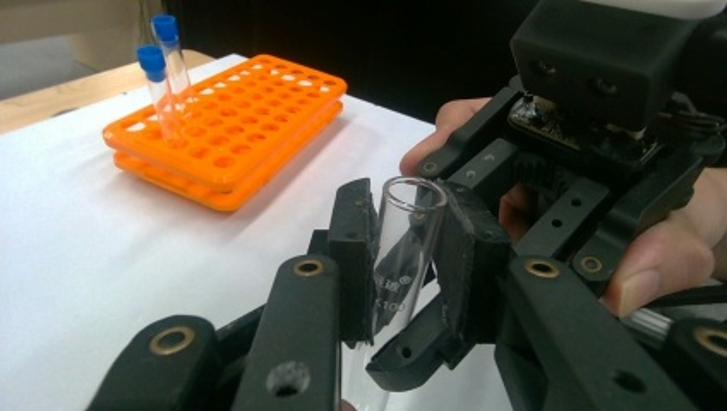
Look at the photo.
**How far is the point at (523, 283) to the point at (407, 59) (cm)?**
110.2 cm

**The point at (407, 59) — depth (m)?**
1.074 m

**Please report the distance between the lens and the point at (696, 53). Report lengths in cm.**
8.9 cm

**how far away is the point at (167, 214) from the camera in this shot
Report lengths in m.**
0.303 m

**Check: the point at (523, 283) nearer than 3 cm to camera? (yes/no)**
no

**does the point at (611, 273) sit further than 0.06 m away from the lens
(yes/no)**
yes

